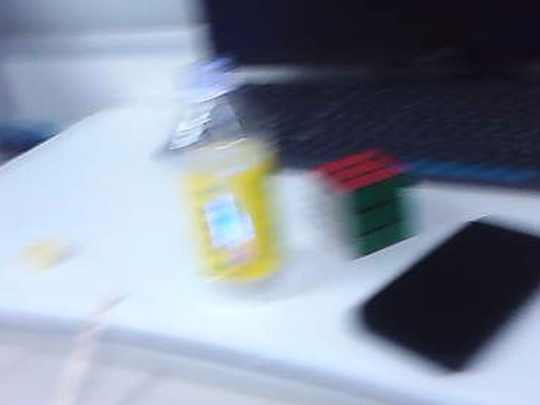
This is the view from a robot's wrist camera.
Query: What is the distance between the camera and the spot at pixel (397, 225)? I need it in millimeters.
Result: 515 millimeters
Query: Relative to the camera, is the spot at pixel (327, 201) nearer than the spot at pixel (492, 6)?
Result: yes
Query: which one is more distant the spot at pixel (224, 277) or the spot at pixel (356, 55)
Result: the spot at pixel (356, 55)
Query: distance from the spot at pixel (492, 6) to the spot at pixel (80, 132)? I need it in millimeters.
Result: 536 millimeters
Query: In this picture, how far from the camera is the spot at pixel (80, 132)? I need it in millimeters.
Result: 875 millimeters
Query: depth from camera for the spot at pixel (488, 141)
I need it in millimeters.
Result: 595 millimeters
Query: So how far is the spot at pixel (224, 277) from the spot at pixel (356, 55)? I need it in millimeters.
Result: 333 millimeters
